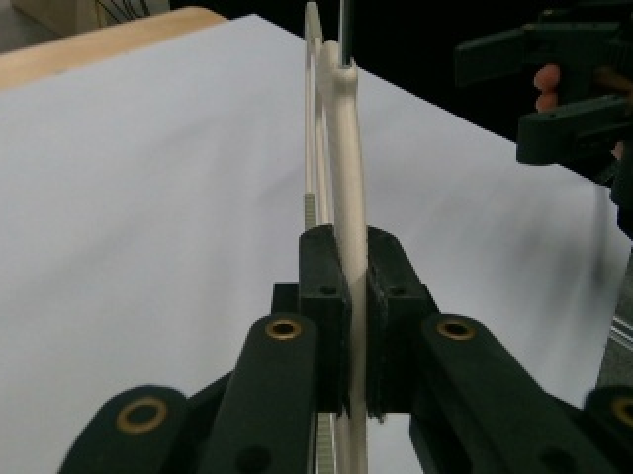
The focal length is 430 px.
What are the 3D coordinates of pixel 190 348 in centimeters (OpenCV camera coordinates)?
(-7.1, 6.3, 23.8)

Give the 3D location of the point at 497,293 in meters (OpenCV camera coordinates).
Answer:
(0.128, 0.040, 0.309)

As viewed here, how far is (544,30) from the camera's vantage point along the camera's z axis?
252mm

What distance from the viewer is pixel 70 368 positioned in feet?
0.712

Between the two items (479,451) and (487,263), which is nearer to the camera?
(479,451)

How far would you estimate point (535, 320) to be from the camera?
0.979ft

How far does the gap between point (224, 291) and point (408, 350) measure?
0.205 metres

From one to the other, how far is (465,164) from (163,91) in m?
0.297

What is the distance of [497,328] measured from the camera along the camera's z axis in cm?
28.8

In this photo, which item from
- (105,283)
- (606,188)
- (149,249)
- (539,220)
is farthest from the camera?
(606,188)

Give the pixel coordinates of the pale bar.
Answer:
[353, 245]

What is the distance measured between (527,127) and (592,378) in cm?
18.1

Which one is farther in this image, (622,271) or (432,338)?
(622,271)

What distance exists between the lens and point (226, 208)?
1.037 feet

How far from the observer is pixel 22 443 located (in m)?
0.190

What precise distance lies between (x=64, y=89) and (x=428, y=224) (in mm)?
339

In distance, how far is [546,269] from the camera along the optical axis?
13.21 inches

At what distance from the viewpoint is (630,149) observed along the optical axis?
239mm
